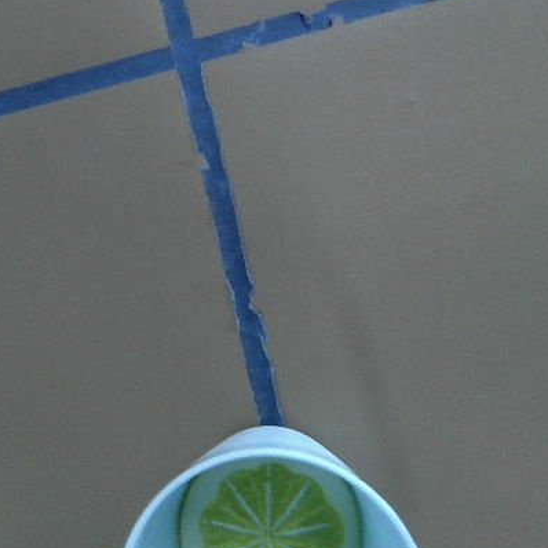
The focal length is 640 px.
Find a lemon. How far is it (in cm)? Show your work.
Pixel: (259, 517)
Edges: (181, 519), (360, 519)
Span in pixels = 360 - 181 = 179 px
Actual span ≈ 5.8 cm
Distance = focal length × actual span / span in pixels = 640 × 5.8 / 179 = 20.7 cm
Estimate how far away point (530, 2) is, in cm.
24.3
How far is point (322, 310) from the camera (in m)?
0.24
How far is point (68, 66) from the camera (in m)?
0.26
